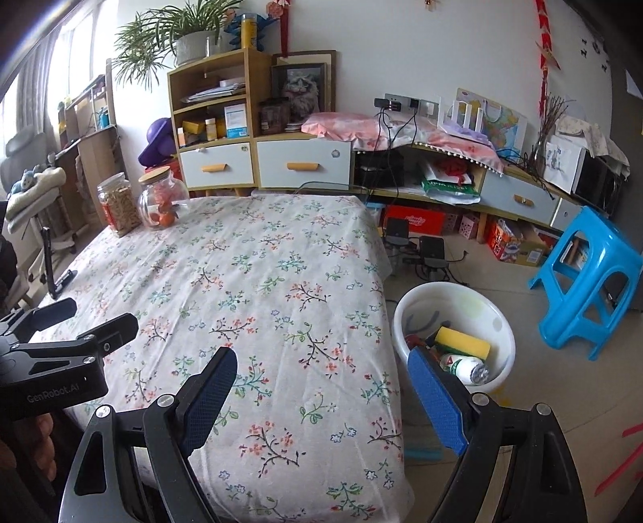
Does the white bottle @ (468, 369) sit beyond the 50 cm mark from the camera? Return a boolean.

false

Estimate the distance that separates the white basin @ (442, 289) and the yellow sponge @ (461, 342). Tell me briefly.

approx 9.1 cm

depth from camera for the white basin @ (442, 289)
Tell me briefly.

36.1 cm from the camera.

Given 20 cm, is the yellow sponge @ (461, 342) nearer the camera than that? Return a boolean.

false

Along the viewing direction, how far away is the spot at (351, 298)? Tell me briefly.

Approximately 32.6 cm.

